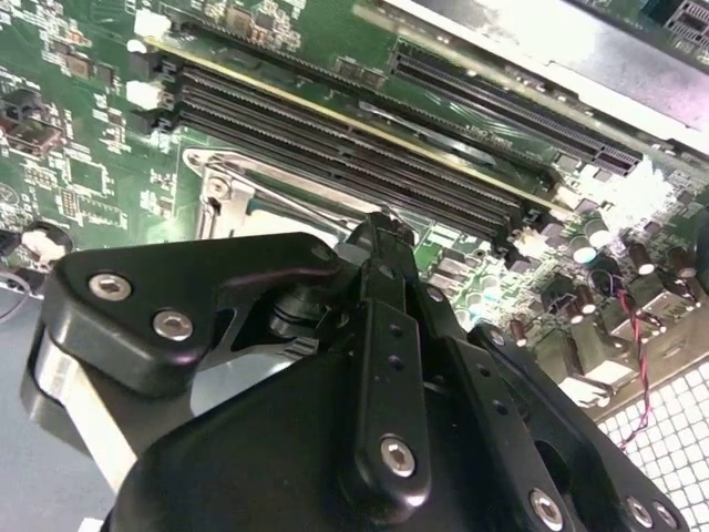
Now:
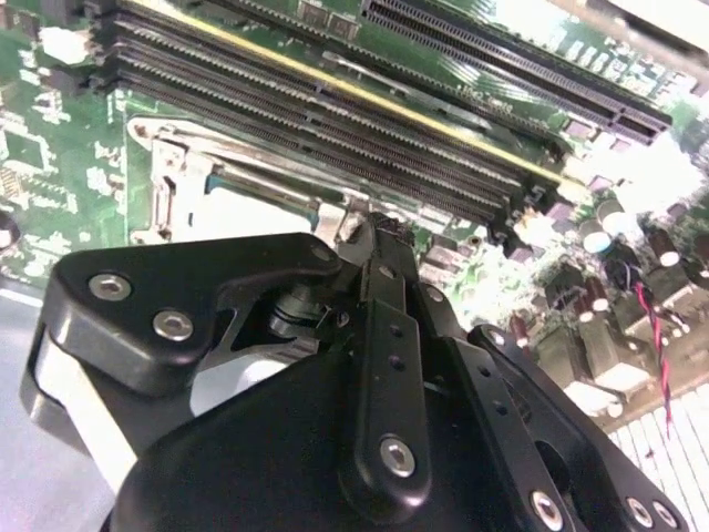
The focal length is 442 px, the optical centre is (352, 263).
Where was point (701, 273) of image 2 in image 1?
[676, 281]
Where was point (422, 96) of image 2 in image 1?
[439, 138]
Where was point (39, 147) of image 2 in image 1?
[100, 173]
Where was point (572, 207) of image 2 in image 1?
[563, 226]
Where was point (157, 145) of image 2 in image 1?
[207, 172]
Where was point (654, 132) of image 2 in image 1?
[629, 165]
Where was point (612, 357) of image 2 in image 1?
[600, 355]
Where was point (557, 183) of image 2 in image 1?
[549, 208]
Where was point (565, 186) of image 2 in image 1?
[556, 210]
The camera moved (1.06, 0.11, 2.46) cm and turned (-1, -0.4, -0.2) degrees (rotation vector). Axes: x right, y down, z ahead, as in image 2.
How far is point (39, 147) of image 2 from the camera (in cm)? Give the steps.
In image 1: (100, 173)
Lens distortion: small
Corrected for the turn = (100, 173) rotated by (1, 0.4, 0.2) degrees = (103, 164)
Disparity in x = 103 - 39 = 64 px
Pixels from centre = 103 - 352 = -249 px
Depth = (focal length × move right - pixels from centre × move ahead) / disparity = (442 × 1.06 - (-249) × 2.46) / 64 = (468.52 - (-612.54)) / 64 = 1081.06 / 64 = 16.9 cm
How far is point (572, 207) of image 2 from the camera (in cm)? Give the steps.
In image 1: (563, 226)
Lens distortion: small
Corrected for the turn = (563, 226) rotated by (1, 0.4, 0.2) degrees = (567, 219)
Disparity in y = 219 - 207 = 12 px
Pixels from centre = 219 - 263 = -44 px
Depth = (focal length × move down - pixels from centre × move ahead) / disparity = (442 × 0.11 - (-44) × 2.46) / 12 = (48.62 - (-108.24)) / 12 = 156.86 / 12 = 13.1 cm
